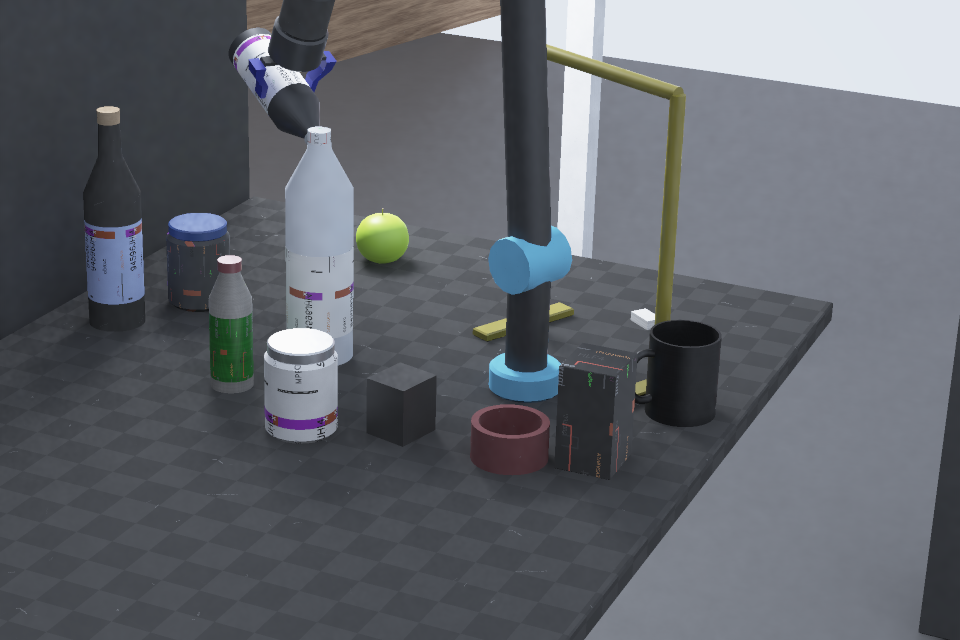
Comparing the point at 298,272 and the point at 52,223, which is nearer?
the point at 298,272

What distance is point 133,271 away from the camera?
2.693 m

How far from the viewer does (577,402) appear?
2328 millimetres

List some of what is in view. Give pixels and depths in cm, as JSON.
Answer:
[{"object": "bottle", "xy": [320, 245], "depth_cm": 255.6}]

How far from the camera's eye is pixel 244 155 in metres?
3.219

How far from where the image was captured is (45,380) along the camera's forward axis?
2.561 meters

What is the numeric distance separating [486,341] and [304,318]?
0.267m

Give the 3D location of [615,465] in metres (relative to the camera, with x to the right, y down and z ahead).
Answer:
(0.160, 0.171, 2.358)

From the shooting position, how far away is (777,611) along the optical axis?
3.687m

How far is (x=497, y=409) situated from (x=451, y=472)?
106mm

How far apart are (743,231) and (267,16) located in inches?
79.32

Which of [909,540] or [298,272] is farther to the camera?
[909,540]

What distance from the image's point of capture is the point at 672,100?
243.4 cm

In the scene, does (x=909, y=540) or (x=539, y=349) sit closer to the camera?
(x=539, y=349)

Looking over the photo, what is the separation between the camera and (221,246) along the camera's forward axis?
276.1cm

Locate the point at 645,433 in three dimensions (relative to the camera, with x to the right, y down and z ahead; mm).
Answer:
(204, 140, 2467)

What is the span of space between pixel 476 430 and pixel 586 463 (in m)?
0.135

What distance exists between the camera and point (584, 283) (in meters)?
2.928
